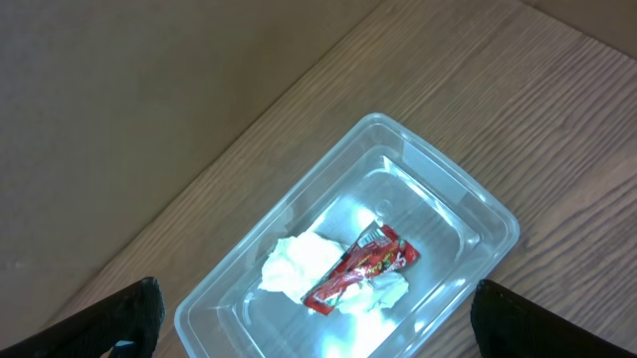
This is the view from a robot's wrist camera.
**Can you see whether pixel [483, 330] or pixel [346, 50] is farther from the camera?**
pixel [346, 50]

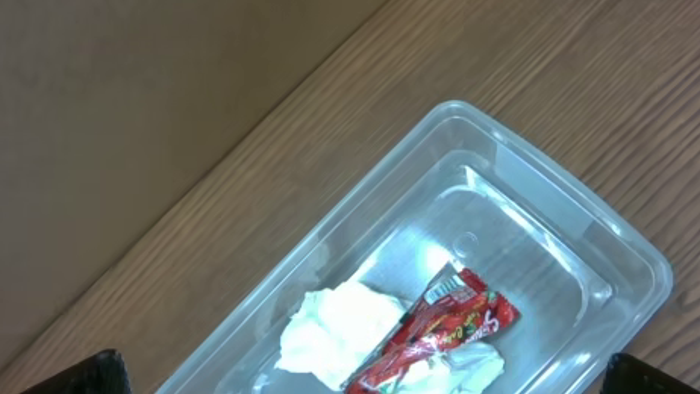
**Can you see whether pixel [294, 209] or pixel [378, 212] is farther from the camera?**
pixel [294, 209]

